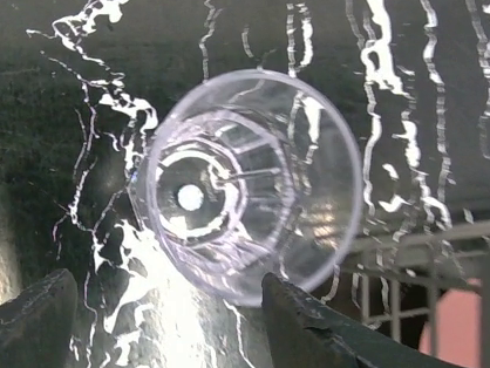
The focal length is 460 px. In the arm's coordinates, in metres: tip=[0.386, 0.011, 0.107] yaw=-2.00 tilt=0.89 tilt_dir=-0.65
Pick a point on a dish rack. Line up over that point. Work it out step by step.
Dish rack: pixel (471, 257)
Going straight down, the gripper lands at: (125, 261)
Gap right in the picture ≈ 0.234 m
Gap up in the picture ≈ 0.000 m
Picture right, in the arm's axes = (cos(yaw), sin(yaw)) = (cos(-2.00), sin(-2.00)) = (-0.416, -0.909)
Picture up, in the arm's axes = (-sin(yaw), cos(yaw)) = (0.909, -0.416)
Move = gap right × picture right + gap up × picture up = 0.234 × (-0.416, -0.909) + 0.000 × (0.909, -0.416) = (-0.097, -0.213) m
New position = tip + move = (0.386, 0.011) + (-0.097, -0.213) = (0.289, -0.202) m
Length of the move = √((-0.097)² + (-0.213)²) = 0.234 m
Lined up to begin with (within 0.02 m)? 0.234 ≥ 0.02, so no
